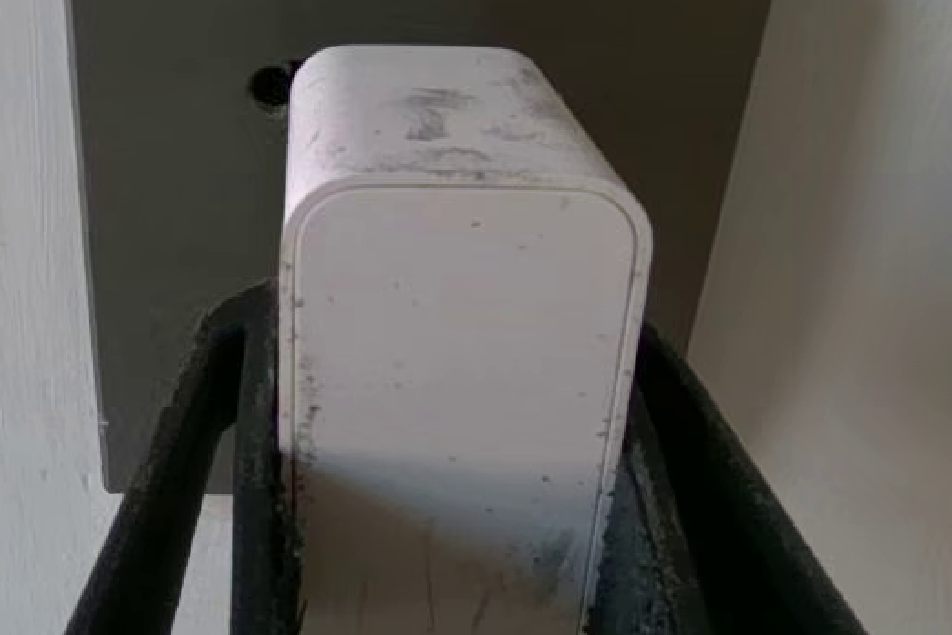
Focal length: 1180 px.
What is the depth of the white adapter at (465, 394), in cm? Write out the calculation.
True size ≈ 2.9 cm
Edges: (278, 382), (625, 405)
Apparent size = √((625 - 278)² + (405 - 382)²) = 348 px
Depth = focal length · true size / apparent size = 1180 · 2.9 / 348 = 9.8 cm
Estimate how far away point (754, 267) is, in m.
0.18
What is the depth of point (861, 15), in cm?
16.3
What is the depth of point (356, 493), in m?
0.10
